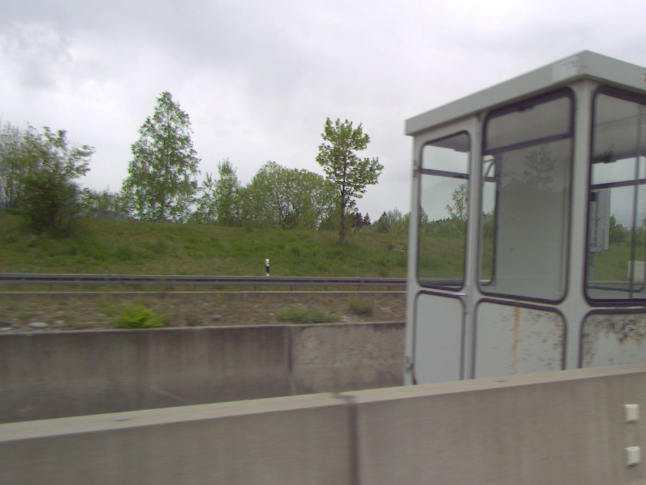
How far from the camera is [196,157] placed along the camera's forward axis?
3801 cm

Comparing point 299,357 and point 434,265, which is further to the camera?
point 434,265

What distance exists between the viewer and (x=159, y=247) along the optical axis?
86.2 feet

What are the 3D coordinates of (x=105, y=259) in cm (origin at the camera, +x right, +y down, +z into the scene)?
(-864, 69, 2425)

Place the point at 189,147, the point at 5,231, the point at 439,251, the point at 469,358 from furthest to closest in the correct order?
the point at 189,147, the point at 439,251, the point at 5,231, the point at 469,358

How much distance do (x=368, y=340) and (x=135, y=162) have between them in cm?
3299

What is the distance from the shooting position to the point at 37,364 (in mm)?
5387

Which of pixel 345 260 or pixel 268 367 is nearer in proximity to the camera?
pixel 268 367

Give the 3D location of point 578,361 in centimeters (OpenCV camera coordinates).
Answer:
(171, 76, 350)

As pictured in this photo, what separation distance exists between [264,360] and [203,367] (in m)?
0.62

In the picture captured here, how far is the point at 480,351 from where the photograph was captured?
433 centimetres

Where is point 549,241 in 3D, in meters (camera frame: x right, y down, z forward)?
(2.61, -0.02, 6.14)

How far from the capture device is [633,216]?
11.9 ft

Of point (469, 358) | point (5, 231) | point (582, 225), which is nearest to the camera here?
point (582, 225)

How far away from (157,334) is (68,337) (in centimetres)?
74

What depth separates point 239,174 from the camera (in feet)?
118

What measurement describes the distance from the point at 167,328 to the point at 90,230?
74.9 feet

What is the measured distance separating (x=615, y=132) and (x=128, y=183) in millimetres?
32509

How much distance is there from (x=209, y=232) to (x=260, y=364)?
24.6m

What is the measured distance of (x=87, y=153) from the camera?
26680 mm

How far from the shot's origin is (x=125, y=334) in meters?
5.65

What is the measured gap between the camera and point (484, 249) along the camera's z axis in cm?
448

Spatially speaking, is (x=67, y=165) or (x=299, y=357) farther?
(x=67, y=165)
